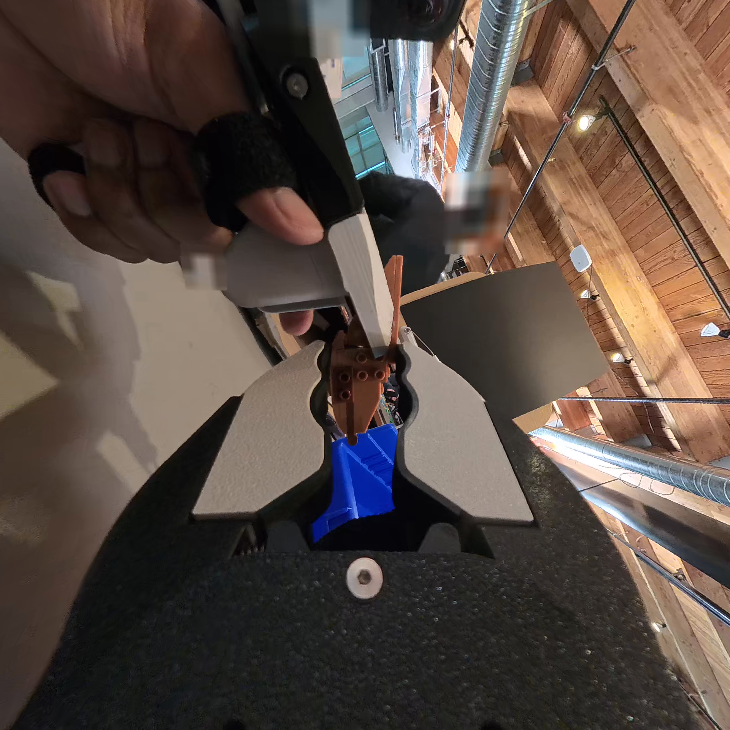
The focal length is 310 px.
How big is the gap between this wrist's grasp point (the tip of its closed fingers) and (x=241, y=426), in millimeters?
74

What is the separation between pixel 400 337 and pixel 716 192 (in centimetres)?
265.0

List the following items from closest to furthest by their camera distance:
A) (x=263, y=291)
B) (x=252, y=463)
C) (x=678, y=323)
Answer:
1. (x=252, y=463)
2. (x=263, y=291)
3. (x=678, y=323)

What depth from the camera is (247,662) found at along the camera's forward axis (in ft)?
0.14

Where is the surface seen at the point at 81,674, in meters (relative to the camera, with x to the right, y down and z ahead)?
(-0.039, 0.043, 0.043)

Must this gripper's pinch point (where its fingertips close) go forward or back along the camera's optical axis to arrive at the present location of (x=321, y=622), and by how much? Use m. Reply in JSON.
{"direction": "back", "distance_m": 0.100}

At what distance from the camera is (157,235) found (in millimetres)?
124

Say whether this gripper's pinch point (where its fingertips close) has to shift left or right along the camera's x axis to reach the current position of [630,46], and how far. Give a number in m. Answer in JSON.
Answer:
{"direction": "right", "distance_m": 1.767}

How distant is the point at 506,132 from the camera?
425.6cm

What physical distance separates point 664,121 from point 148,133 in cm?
310.7

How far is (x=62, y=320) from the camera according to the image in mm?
140

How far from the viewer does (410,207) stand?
1045 mm

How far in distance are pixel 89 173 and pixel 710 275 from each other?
3.63 metres

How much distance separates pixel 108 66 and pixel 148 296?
0.13 metres

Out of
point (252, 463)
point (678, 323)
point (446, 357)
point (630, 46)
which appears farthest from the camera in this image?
point (678, 323)

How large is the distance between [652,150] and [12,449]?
12.636 ft

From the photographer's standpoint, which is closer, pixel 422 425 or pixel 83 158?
pixel 422 425

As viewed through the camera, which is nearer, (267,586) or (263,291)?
(267,586)

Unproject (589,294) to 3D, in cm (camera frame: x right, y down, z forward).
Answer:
(271.3, -84.9, 370.7)

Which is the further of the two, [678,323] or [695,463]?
[678,323]

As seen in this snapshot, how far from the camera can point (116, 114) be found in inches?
4.30

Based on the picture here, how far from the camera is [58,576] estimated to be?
10.6 centimetres

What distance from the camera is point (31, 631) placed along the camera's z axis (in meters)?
0.10

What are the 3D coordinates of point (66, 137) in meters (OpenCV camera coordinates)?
(-0.108, -0.082, 0.111)

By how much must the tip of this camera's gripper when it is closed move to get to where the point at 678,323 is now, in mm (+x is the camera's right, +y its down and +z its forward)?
(2944, -382, 2731)

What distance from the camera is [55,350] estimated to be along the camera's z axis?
0.436 ft

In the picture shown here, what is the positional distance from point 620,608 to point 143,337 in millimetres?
224
